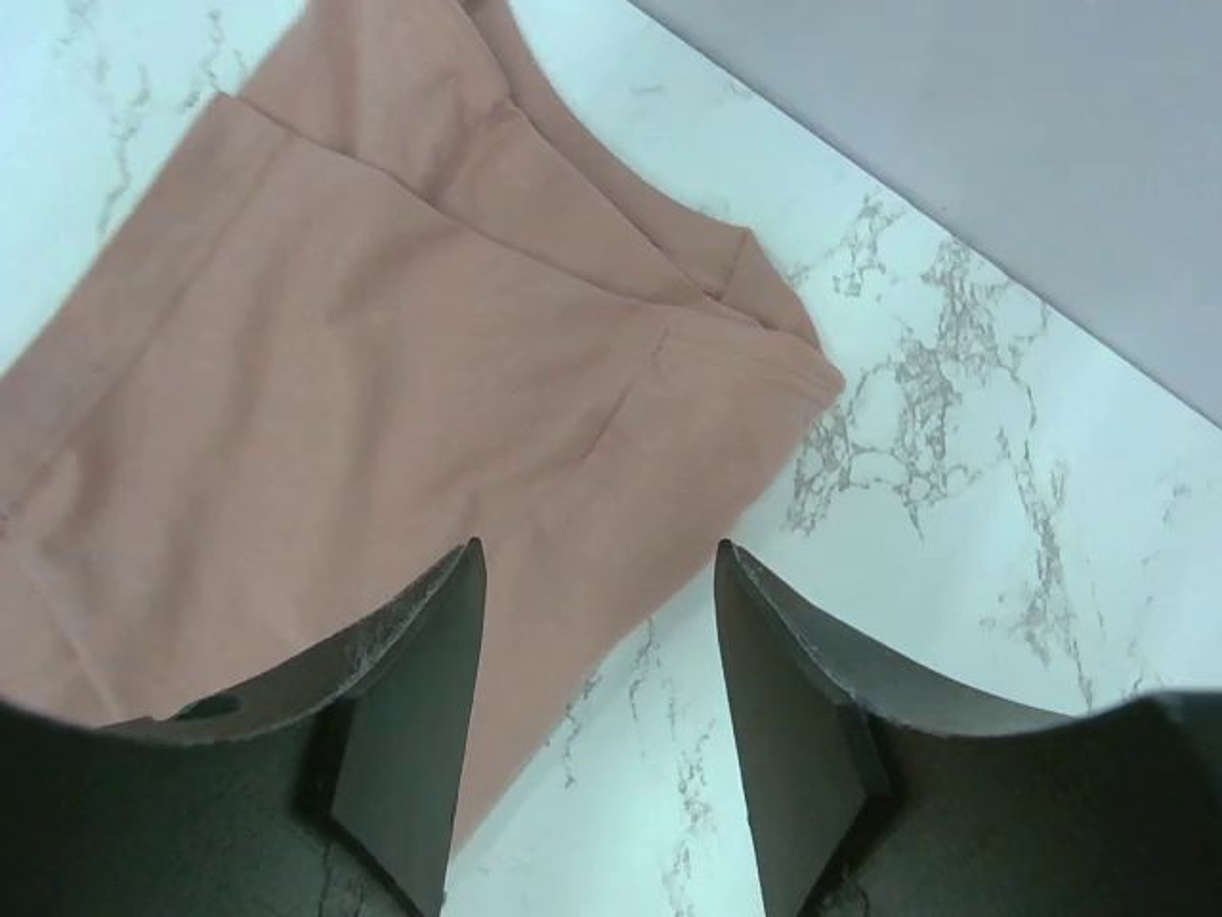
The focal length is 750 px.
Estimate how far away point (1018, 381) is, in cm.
29.9
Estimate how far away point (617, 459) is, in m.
0.28
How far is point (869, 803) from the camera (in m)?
0.06
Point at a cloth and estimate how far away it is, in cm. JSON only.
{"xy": [392, 323], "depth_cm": 26.9}
